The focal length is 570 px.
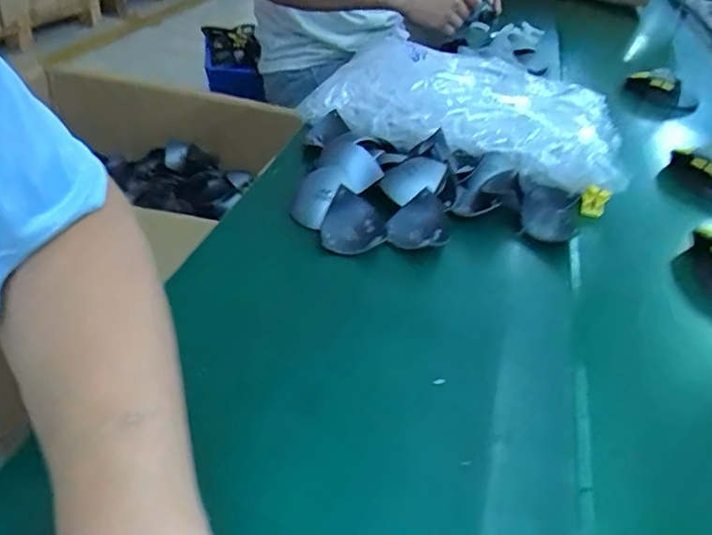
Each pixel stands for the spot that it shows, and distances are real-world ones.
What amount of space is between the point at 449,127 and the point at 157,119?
26.02 inches

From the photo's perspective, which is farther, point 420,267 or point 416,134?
point 416,134

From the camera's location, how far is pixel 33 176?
0.281m

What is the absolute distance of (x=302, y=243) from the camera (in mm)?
482

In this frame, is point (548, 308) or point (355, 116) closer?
point (548, 308)

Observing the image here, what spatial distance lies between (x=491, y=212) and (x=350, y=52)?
0.714 m

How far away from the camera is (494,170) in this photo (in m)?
0.571

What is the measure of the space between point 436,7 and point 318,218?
622 millimetres

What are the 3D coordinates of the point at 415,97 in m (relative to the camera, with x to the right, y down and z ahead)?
(0.065, -0.187, 0.626)

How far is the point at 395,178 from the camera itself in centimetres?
51.0

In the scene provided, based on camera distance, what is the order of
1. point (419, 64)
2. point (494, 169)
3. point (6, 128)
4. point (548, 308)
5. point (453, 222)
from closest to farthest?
point (6, 128) → point (548, 308) → point (453, 222) → point (494, 169) → point (419, 64)

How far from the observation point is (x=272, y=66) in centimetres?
123.6

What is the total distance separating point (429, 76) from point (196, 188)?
503 millimetres

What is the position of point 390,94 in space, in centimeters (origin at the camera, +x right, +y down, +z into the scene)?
(3.9, -19.4, 63.8)

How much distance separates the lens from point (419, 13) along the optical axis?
3.295 feet

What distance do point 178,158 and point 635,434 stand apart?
0.885 m

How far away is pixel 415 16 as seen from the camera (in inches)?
40.07

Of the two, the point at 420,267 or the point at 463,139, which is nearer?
the point at 420,267

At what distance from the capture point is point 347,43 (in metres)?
1.135

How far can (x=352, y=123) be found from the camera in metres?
0.630

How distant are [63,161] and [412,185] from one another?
0.954ft

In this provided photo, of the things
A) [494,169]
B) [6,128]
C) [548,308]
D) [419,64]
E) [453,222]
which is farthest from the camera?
[419,64]

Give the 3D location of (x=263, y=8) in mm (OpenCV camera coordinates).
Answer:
(-201, -564, 1241)
